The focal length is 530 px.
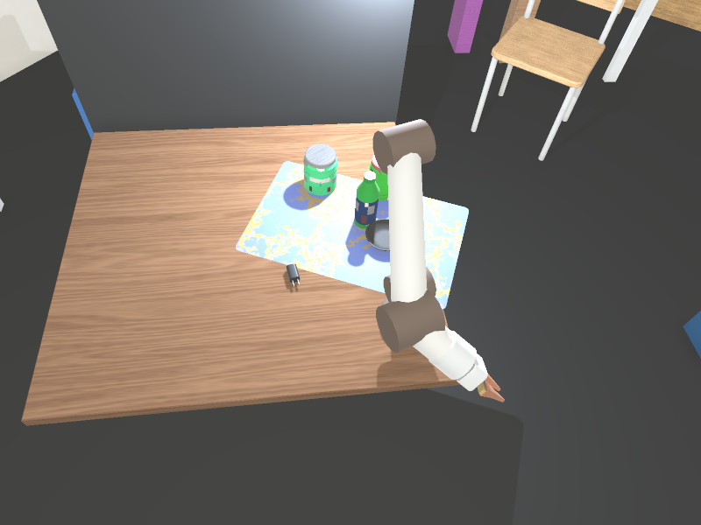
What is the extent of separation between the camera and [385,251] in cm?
134.8

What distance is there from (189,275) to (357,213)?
0.442 m

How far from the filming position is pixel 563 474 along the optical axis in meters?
1.767

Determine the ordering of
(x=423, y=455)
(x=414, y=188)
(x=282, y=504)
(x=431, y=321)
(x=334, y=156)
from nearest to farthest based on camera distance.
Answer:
1. (x=431, y=321)
2. (x=414, y=188)
3. (x=334, y=156)
4. (x=282, y=504)
5. (x=423, y=455)

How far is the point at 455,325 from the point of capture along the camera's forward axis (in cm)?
209.0

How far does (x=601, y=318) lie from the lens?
7.039 ft

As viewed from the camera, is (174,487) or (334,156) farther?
(174,487)

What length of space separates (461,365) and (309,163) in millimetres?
724

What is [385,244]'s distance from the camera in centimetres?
135.6

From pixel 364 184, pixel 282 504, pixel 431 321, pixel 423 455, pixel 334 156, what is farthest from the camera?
pixel 423 455

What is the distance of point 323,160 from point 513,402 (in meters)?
1.151

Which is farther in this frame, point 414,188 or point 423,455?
point 423,455

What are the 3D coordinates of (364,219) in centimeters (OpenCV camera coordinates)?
(3.7, -11.2, 135.7)

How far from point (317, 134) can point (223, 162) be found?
0.982 feet

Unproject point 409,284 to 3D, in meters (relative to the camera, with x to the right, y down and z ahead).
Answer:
(0.095, 0.036, 0.848)

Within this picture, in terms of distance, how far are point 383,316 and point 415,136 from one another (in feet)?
1.039

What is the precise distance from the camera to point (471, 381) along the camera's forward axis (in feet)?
2.832

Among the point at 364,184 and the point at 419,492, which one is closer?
the point at 364,184

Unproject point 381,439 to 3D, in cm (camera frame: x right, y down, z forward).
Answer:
(10.6, 60.7, 180.5)

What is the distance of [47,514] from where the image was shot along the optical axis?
1615 mm

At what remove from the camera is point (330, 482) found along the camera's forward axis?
171.3 centimetres

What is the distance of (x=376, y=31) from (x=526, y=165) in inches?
58.57

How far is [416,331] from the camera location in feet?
2.708
